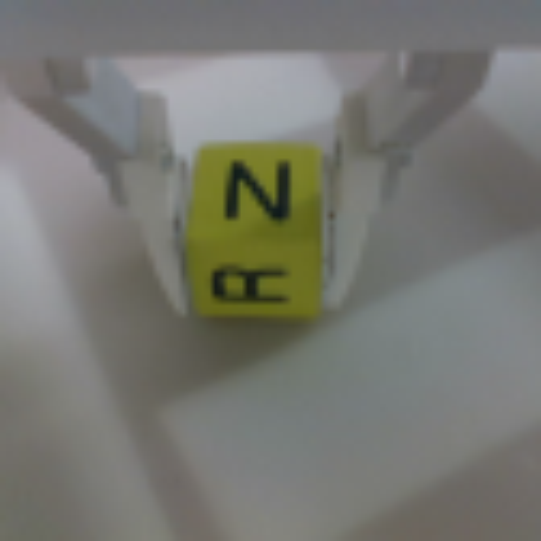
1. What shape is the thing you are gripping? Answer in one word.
Cube
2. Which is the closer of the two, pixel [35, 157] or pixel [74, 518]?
Pixel [74, 518].
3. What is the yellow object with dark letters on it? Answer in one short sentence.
It is a yellow letter block.
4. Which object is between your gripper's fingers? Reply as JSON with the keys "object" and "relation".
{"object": "yellow lettered block", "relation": "between the gripper fingers"}
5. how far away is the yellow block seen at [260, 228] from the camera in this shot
About 0.164 m.
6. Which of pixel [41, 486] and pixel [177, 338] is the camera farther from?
Pixel [177, 338].
